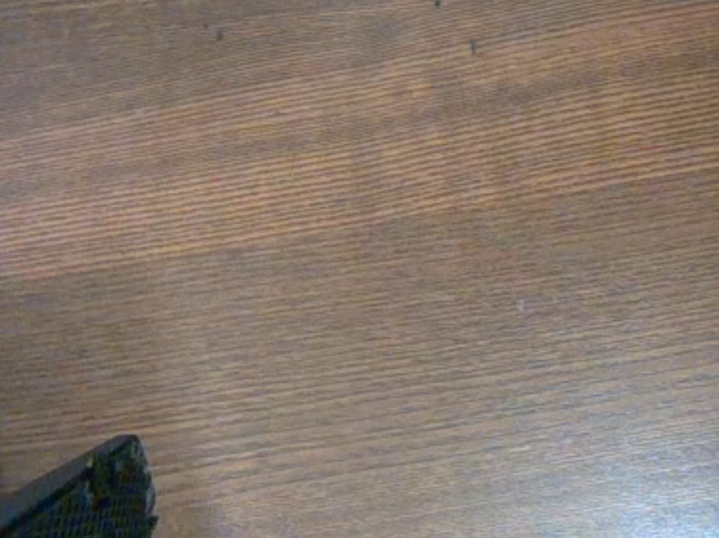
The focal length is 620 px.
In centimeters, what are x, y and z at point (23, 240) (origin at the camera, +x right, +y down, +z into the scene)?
(-14.2, -1.3, 28.9)

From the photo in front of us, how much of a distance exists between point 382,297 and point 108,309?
0.117m

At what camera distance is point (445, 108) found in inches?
10.45

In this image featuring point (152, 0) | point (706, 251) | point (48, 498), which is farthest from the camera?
point (152, 0)

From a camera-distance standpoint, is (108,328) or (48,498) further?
(108,328)

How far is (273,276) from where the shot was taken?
274 mm

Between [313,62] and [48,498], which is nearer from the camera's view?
[48,498]

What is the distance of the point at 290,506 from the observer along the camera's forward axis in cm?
27.2

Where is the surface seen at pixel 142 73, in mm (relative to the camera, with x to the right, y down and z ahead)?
(-93, -86, 283)

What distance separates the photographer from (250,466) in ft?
0.902

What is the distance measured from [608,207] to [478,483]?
13.0 cm

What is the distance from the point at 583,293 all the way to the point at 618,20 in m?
0.122

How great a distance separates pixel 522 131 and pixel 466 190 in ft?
0.117

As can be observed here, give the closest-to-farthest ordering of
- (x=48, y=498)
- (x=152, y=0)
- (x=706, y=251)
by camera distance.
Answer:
(x=48, y=498) < (x=706, y=251) < (x=152, y=0)

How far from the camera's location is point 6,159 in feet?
0.952

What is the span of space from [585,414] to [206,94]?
0.214 metres

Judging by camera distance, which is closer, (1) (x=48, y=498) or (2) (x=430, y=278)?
(1) (x=48, y=498)

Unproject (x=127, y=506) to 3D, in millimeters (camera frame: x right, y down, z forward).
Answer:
(-33, 34, 96)

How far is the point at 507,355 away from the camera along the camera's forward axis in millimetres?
261

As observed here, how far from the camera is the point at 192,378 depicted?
0.278m

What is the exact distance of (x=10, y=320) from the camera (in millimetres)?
289

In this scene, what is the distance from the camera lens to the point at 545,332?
0.259 meters

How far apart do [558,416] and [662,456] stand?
48 mm
